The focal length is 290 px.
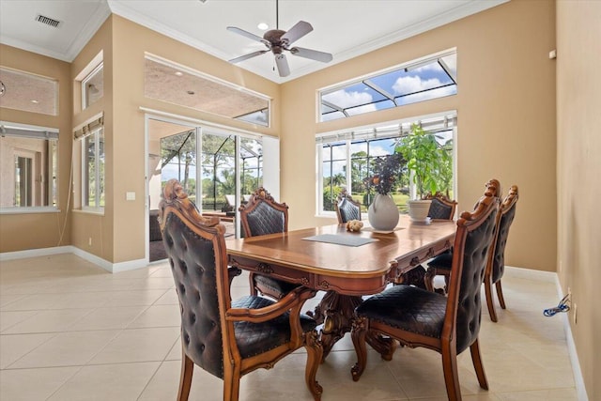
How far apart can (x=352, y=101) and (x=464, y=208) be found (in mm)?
2692

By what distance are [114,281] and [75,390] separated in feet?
7.60

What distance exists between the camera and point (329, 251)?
1645 mm

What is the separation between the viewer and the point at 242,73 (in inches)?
223

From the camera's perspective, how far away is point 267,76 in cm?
608

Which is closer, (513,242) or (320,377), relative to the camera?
(320,377)

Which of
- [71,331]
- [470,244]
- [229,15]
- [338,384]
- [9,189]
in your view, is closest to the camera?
[470,244]

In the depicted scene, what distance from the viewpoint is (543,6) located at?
3434mm

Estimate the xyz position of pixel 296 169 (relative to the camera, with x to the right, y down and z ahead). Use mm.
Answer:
(-89, -652, 6164)

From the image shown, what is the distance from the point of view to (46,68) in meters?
5.20

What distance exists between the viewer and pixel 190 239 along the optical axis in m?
1.08

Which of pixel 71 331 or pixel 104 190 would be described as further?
pixel 104 190

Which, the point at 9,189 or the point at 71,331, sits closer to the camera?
the point at 71,331

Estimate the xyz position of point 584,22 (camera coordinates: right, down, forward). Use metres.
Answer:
(1.63, -1.02, 1.68)

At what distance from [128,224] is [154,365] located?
2864 mm

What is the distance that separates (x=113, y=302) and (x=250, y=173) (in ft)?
11.9

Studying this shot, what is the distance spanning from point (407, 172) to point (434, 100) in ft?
3.96

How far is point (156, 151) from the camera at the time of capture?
4.65 metres

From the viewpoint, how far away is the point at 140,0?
3855 mm

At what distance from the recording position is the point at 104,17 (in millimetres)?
4117

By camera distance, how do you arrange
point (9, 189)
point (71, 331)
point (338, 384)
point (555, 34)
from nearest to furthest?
point (338, 384) < point (71, 331) < point (555, 34) < point (9, 189)

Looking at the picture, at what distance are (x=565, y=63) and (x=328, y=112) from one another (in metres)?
3.75

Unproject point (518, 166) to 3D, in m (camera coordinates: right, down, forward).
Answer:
(2.70, -0.42, 3.63)
